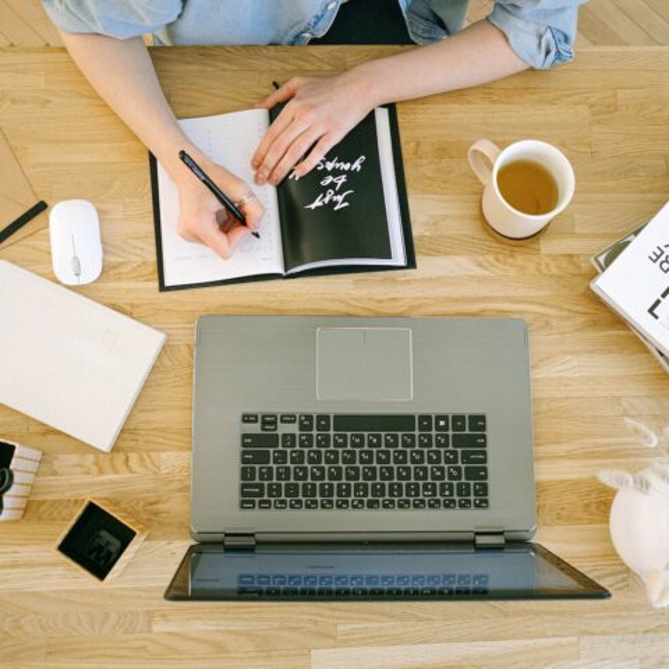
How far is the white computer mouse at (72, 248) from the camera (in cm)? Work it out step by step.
Endpoints: (71, 199), (80, 286)
True size ≈ 11.1 cm
Size in pixels = √((80 - 71)² + (286 - 199)²) = 87 px
Focal length ≈ 660 px
Depth = focal length · true size / size in pixels = 660 · 11.1 / 87 = 84.2 cm
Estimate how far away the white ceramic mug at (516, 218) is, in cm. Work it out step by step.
Endpoints: (471, 169), (574, 170)
True size ≈ 12.7 cm
Size in pixels = √((574 - 471)² + (170 - 169)²) = 103 px
Depth = focal length · true size / size in pixels = 660 · 12.7 / 103 = 81.4 cm
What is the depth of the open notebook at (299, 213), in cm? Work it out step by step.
Endpoints: (151, 197), (408, 199)
True size ≈ 33.8 cm
Size in pixels = √((408 - 151)² + (199 - 197)²) = 257 px
Depth = focal length · true size / size in pixels = 660 · 33.8 / 257 = 86.8 cm
